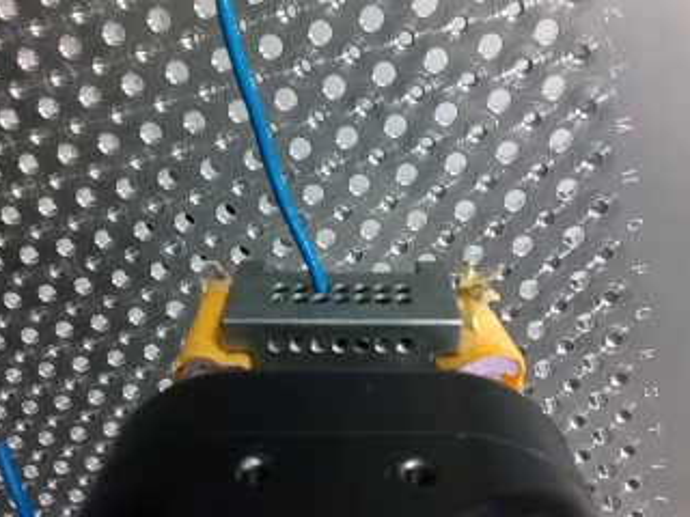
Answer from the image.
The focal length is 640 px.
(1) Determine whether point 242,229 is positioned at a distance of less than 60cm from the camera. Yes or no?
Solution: Yes
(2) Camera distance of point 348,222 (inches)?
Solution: I'd estimate 10.8in.
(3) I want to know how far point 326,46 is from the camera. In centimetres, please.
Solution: 24.6cm, roughly.
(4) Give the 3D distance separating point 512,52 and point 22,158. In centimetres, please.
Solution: Straight line: 21.0cm.
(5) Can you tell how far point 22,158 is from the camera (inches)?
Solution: Roughly 11.2in.
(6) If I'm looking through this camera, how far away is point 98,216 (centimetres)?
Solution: Approximately 29.0cm.
